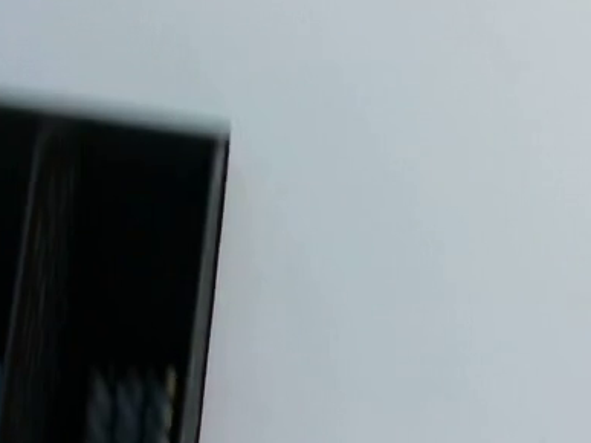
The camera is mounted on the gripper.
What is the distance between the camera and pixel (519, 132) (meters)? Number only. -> 0.604
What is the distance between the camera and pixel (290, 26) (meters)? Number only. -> 0.588
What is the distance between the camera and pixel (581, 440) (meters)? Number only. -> 0.625
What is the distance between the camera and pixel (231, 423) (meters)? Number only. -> 0.602
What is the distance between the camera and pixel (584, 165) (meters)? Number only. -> 0.607
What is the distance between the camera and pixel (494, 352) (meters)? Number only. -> 0.613
